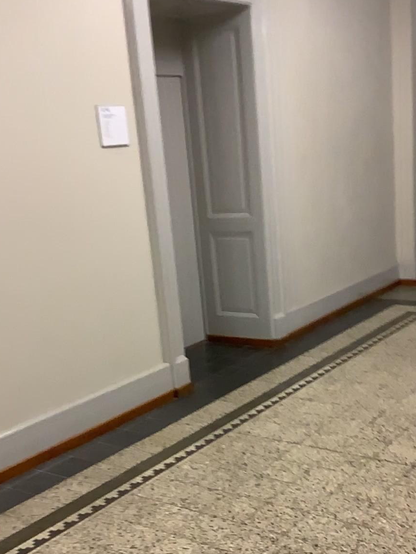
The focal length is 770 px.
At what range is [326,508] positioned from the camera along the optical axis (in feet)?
10.3

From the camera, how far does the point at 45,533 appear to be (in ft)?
10.2

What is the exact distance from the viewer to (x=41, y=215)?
3.92m

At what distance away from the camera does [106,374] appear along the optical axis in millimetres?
4325

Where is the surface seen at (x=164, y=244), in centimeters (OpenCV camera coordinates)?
(-26, -19, 466)

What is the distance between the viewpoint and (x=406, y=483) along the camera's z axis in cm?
329

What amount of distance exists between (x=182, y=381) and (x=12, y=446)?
1.33 meters

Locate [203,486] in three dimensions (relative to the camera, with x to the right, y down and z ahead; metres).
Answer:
(-0.02, 0.95, 3.43)

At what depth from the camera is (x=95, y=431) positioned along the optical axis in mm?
4193

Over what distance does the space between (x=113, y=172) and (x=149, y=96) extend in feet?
1.76

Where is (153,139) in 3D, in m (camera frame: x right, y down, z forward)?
(-0.31, -0.79, 4.53)

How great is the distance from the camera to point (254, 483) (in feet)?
11.2

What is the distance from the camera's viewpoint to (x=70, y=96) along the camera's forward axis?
159 inches

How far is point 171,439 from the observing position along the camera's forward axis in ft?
13.1
